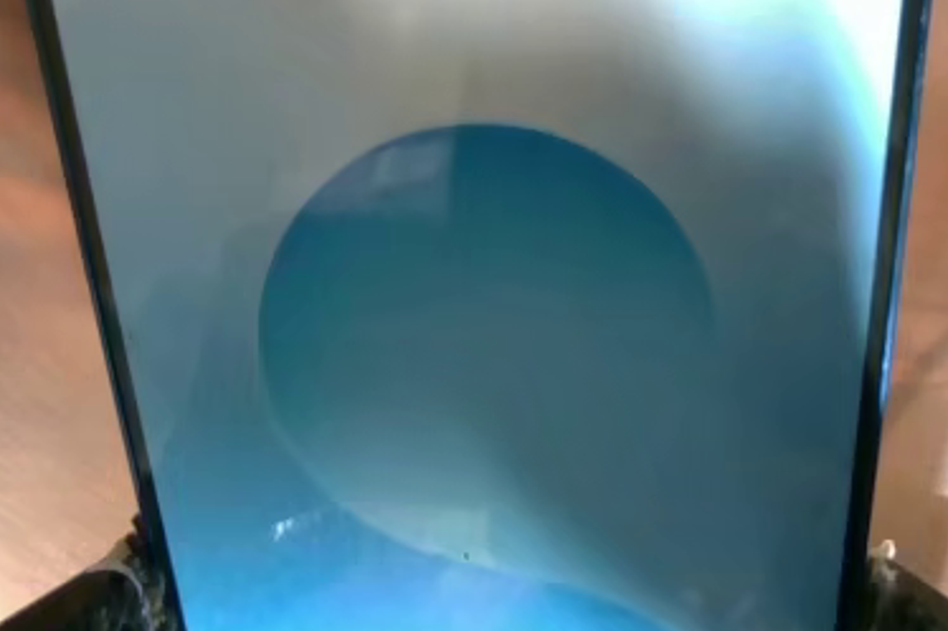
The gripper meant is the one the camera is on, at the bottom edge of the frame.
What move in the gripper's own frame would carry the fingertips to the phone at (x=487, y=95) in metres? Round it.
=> left by 0.00 m, up by 0.06 m, forward by 0.01 m
